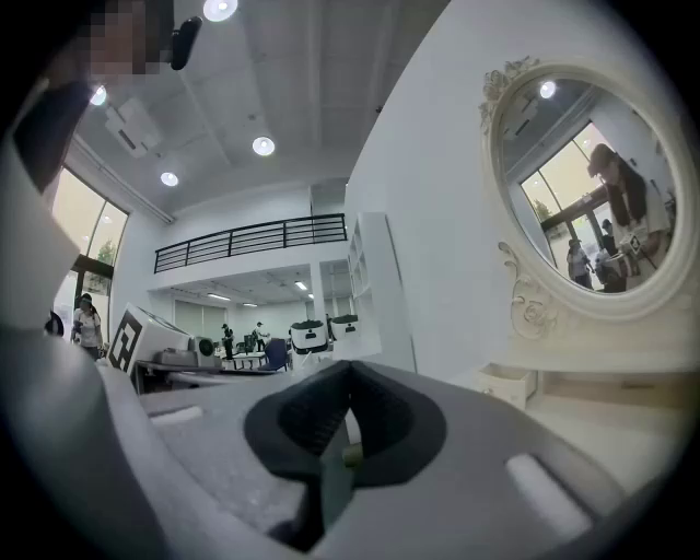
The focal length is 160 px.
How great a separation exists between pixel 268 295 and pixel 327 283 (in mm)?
2305

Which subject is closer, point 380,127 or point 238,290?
point 380,127

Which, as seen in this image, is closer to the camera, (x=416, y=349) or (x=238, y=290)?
(x=416, y=349)

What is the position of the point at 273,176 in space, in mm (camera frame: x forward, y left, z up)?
(3885, 2150, 2861)

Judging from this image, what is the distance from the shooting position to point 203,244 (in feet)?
11.780

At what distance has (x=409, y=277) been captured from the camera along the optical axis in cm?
114.4

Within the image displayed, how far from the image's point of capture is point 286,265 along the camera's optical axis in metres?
3.509

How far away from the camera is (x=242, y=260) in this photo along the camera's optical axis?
346.6 centimetres

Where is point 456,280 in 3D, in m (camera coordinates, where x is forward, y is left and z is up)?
(0.688, -0.486, -0.004)

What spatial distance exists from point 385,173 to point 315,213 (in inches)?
137.22

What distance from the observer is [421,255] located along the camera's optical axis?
0.955 m

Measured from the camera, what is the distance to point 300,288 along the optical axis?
5121 millimetres

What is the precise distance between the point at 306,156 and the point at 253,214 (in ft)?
7.370

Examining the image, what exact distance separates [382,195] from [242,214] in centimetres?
428.8

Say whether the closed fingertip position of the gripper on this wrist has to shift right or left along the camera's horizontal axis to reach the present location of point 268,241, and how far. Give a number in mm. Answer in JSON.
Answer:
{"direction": "left", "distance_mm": 2014}

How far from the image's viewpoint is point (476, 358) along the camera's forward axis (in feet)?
1.868

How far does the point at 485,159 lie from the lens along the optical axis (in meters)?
0.376

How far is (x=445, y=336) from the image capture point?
2.580 ft

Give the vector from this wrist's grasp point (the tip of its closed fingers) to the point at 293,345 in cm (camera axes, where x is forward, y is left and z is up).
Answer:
(222.6, 87.3, -94.1)

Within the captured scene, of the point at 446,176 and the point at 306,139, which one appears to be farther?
the point at 306,139

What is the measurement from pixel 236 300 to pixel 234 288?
1461 mm

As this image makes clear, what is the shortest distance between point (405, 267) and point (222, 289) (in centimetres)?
540.8

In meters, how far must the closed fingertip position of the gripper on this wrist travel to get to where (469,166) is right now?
0.765

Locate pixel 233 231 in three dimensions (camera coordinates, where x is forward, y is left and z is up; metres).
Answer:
(3.672, 3.078, 1.264)

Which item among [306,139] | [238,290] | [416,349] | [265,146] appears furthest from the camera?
[238,290]

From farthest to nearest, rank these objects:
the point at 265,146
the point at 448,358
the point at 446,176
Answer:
the point at 265,146
the point at 448,358
the point at 446,176

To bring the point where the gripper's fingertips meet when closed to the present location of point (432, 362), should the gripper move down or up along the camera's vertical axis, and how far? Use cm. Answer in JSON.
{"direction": "down", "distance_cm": 46.4}
